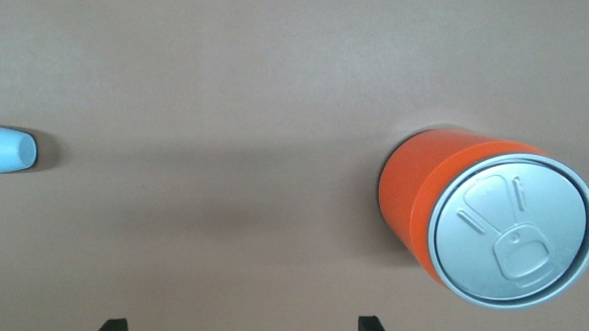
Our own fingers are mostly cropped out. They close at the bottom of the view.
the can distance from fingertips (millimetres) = 318
